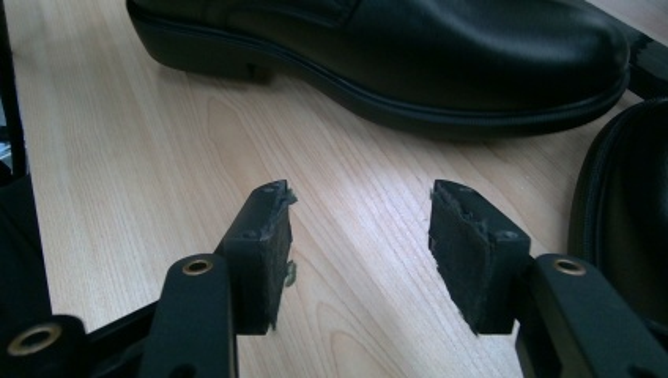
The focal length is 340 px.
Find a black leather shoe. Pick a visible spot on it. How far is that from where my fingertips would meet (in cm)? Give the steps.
Where the fingertips would meet: at (360, 208), depth: about 11.2 cm
Black leather shoe: at (475, 68), depth: about 15.5 cm
Ahead = object depth - fingertip depth = 15.5 - 11.2 = 4.3 cm
Right of the fingertips: about 5.6 cm
Down from the fingertips: about -6.1 cm
Total distance = sqrt(ahead^2 + right^2 + down^2) = sqrt(4.3^2 + 5.6^2 + (-6.1)^2) = 9.3 cm
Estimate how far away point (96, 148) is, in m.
0.229
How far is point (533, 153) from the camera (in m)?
0.195
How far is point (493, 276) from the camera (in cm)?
7.1
